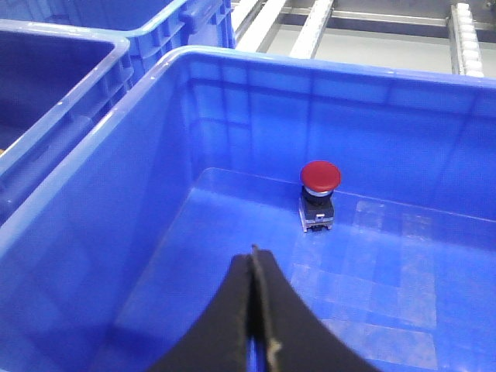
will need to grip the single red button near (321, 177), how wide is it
3.7 cm.
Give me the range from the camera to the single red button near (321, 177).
35.0 cm.
